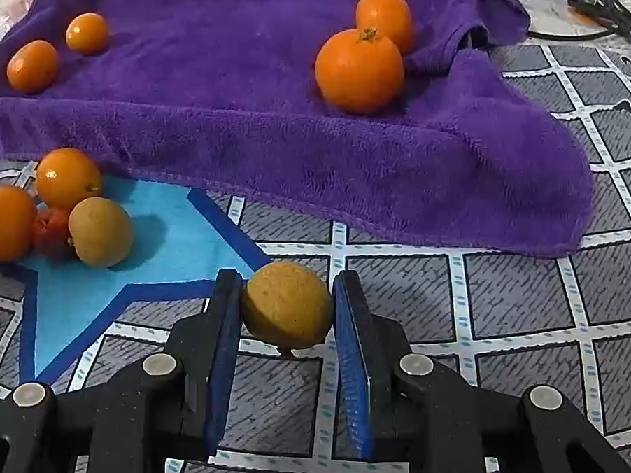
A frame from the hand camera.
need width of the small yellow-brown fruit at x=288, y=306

Looks like 2.6 centimetres.

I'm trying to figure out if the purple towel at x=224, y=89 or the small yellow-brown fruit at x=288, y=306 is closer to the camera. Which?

The nearer one is the small yellow-brown fruit.

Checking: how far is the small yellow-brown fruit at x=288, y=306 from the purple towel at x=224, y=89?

Around 15.5 centimetres, point to point.

